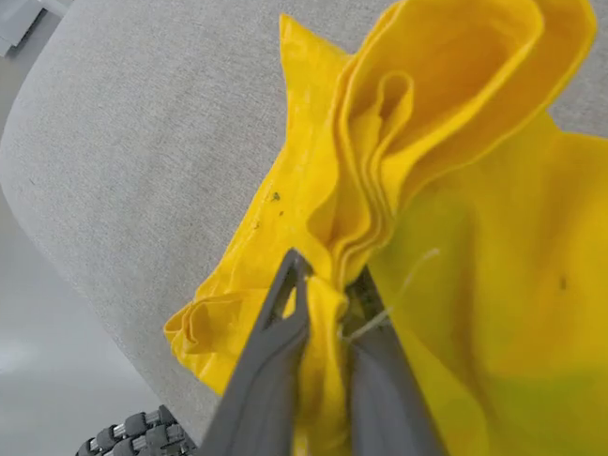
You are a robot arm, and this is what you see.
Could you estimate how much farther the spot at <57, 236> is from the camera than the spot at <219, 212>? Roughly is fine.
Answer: Depth difference is 8 centimetres.
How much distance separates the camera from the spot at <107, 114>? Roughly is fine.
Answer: About 33 centimetres.
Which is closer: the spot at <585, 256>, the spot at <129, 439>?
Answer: It's the spot at <585, 256>.
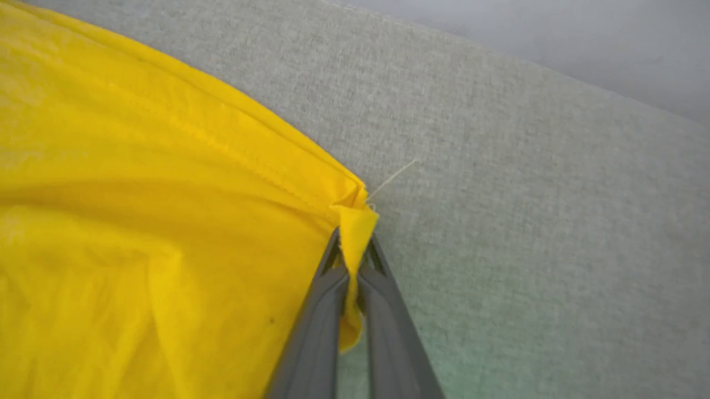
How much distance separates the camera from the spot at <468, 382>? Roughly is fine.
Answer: About 11 centimetres.
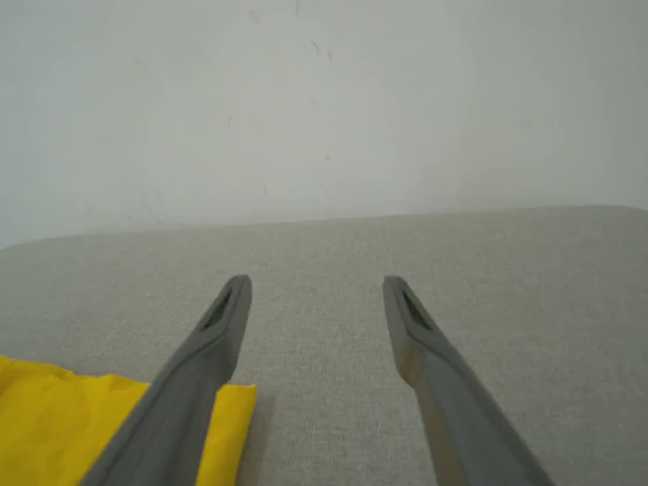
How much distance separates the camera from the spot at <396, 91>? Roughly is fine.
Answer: About 48 centimetres.
